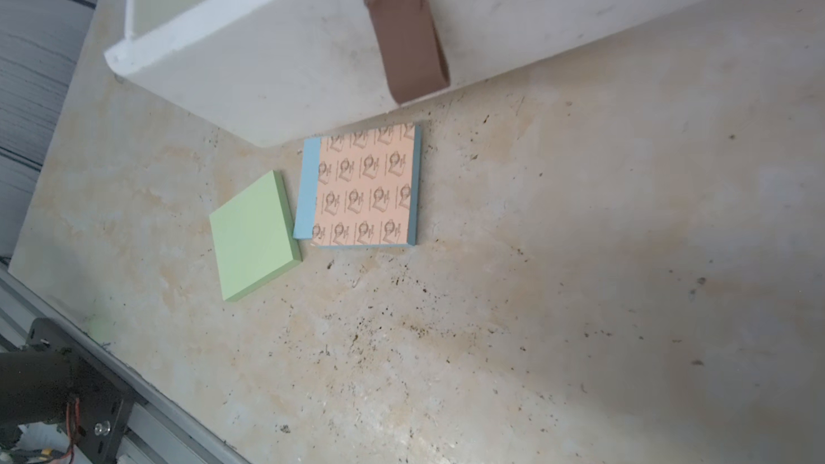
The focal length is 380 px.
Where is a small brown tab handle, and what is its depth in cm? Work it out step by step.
Position in the image: (398, 6)
Edges: (378, 43), (434, 27)
Apparent size = √((434 − 378)² + (43 − 27)²) = 58 px
True size ≈ 1.9 cm
Distance = focal length × true size / apparent size = 380 × 1.9 / 58 = 12.4 cm
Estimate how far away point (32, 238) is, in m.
0.459
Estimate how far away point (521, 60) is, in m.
0.167
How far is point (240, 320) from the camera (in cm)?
29.9
